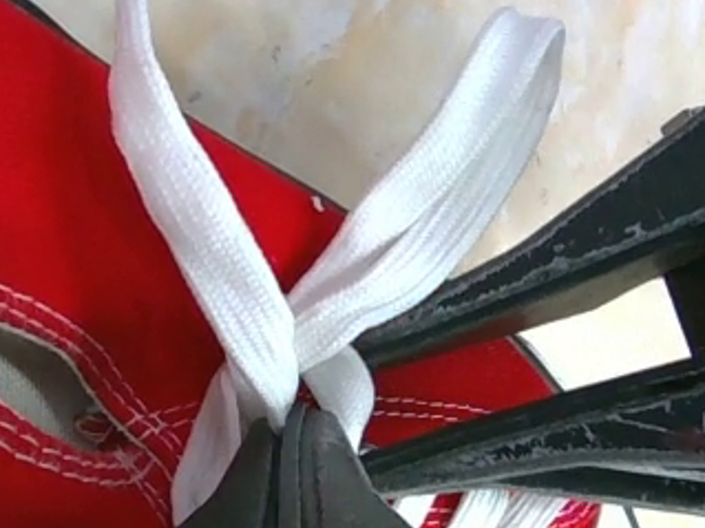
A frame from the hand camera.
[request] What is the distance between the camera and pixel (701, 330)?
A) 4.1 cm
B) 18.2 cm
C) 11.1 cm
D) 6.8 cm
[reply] B
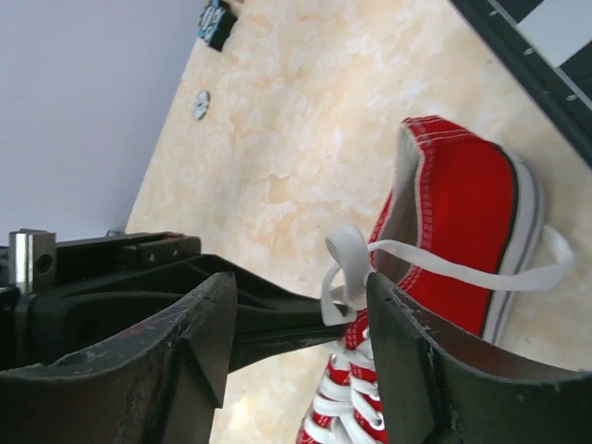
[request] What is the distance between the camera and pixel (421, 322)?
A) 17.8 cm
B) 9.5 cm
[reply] B
